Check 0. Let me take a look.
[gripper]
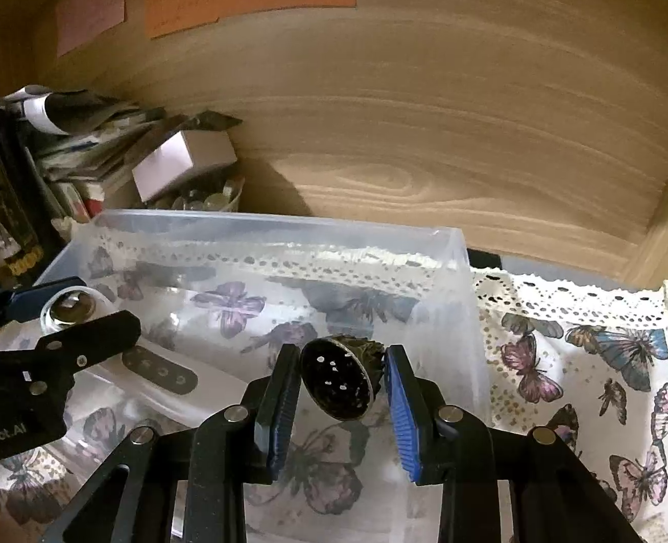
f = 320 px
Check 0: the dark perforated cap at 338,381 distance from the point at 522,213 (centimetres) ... 23.6
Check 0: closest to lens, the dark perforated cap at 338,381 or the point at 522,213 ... dark perforated cap at 338,381
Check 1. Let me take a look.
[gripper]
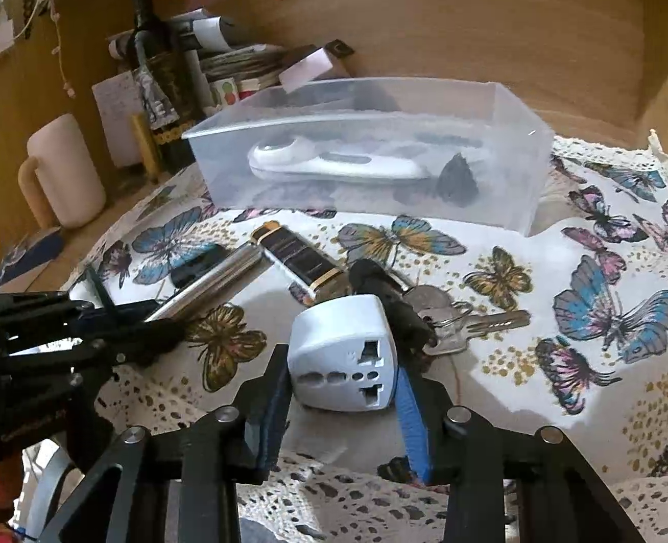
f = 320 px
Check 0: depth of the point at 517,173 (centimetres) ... 22.6
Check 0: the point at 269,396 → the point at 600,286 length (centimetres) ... 27.3
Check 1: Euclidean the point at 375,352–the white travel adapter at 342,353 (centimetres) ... 1.1
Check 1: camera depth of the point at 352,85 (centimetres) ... 28.8
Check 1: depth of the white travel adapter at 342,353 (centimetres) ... 9.9
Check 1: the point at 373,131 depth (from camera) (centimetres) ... 17.3
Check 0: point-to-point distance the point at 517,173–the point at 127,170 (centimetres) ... 33.9
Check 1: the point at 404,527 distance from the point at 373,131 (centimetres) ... 19.4
